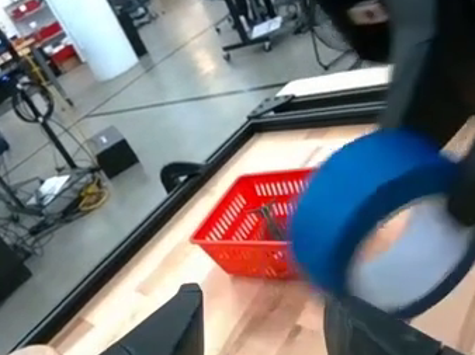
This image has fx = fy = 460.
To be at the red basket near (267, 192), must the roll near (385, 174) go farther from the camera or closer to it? Farther
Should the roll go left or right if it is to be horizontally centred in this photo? Left
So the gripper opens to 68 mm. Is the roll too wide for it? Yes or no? No
